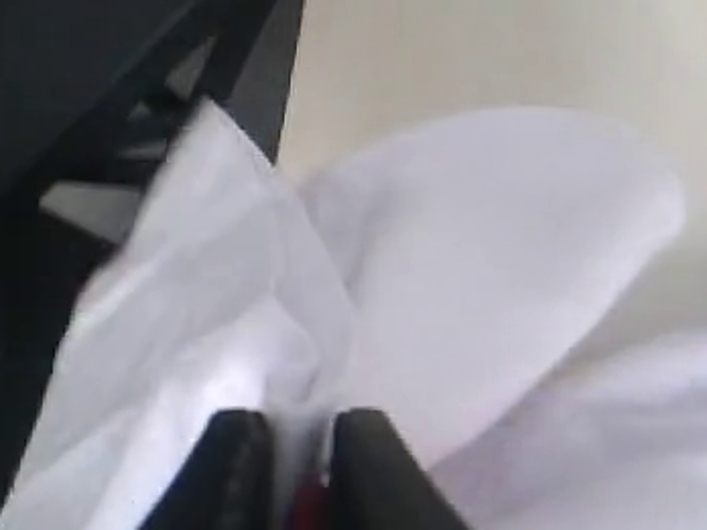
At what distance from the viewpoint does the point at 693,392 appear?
28.9 centimetres

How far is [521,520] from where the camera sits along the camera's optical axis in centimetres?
27.8

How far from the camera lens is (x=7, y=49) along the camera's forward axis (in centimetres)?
41.0

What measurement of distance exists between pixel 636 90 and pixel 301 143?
0.119 m

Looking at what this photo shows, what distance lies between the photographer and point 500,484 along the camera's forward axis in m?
0.290

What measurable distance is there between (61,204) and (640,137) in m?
0.233

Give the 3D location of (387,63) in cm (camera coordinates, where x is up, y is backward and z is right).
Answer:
(7.6, -37.6, 1.3)

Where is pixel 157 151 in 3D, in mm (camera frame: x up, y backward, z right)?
(48, -421, -84)

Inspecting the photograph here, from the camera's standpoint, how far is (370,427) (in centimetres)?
11.2

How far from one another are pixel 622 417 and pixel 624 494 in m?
0.023

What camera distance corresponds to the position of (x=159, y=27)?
38.5 cm

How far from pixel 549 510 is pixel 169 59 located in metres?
0.229

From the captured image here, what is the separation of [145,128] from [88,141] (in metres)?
0.026

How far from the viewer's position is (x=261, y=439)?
107 mm

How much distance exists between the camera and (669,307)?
31.4cm

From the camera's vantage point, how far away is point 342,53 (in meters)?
0.381

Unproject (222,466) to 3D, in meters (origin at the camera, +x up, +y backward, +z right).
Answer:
(-0.020, -0.100, -0.013)
